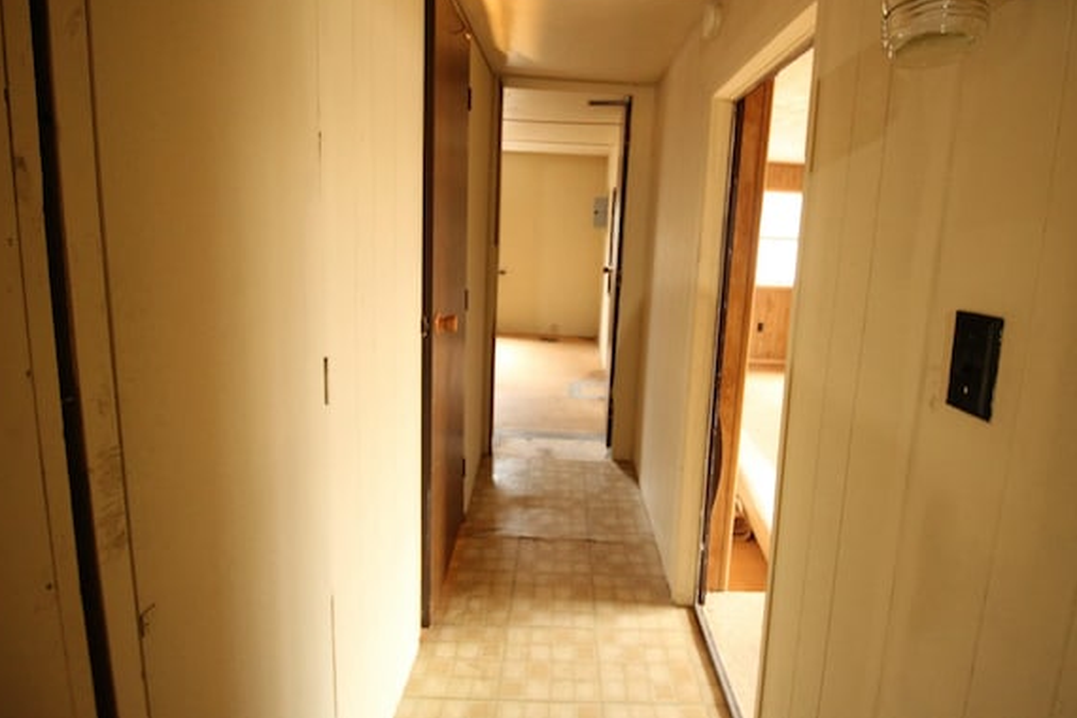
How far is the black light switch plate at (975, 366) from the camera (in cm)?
65.0
